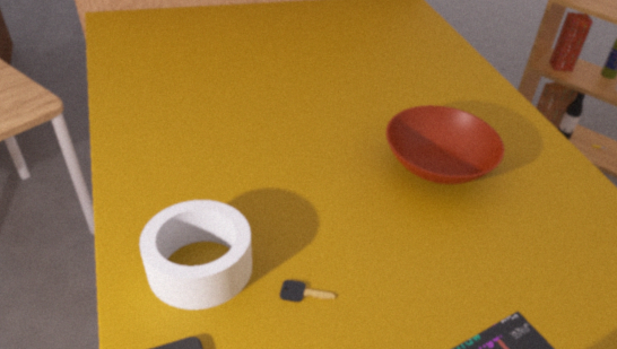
* **further back: the key near (300, 291) or the bowl near (444, 144):** The bowl.
* **the bowl near (444, 144) to the spot at (158, 236) dist:** 40 cm.
* **dist the key near (300, 291) to the spot at (51, 290):** 125 cm.
* **camera-to-spot at (63, 147) distance:** 151 cm.
* **camera range to the spot at (158, 236):** 55 cm.
